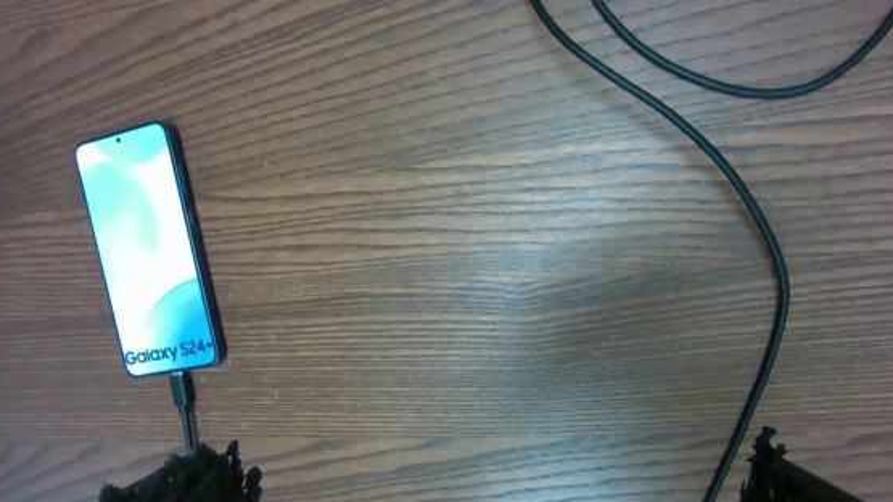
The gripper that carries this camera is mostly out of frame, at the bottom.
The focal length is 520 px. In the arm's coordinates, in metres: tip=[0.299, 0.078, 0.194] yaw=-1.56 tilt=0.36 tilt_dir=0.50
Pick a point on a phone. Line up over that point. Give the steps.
Phone: pixel (132, 169)
Spot straight below the gripper: (559, 309)
Error right in the picture ≈ -0.273 m
Error up in the picture ≈ 0.082 m
Picture right, in the arm's axes = (cos(yaw), sin(yaw)) = (cos(-1.56), sin(-1.56)) = (0.011, -1.000)
Picture up, in the arm's axes = (-sin(yaw), cos(yaw)) = (1.000, 0.011)
Move = error right × picture right + error up × picture up = -0.273 × (0.011, -1.000) + 0.082 × (1.000, 0.011) = (0.079, 0.274) m
Goal = tip + move = (0.299, 0.078) + (0.079, 0.274) = (0.378, 0.352) m
Distance to move = √(0.079² + 0.274²) = 0.285 m
Lined up to begin with (within 0.02 m)? 0.285 ≥ 0.02, so no
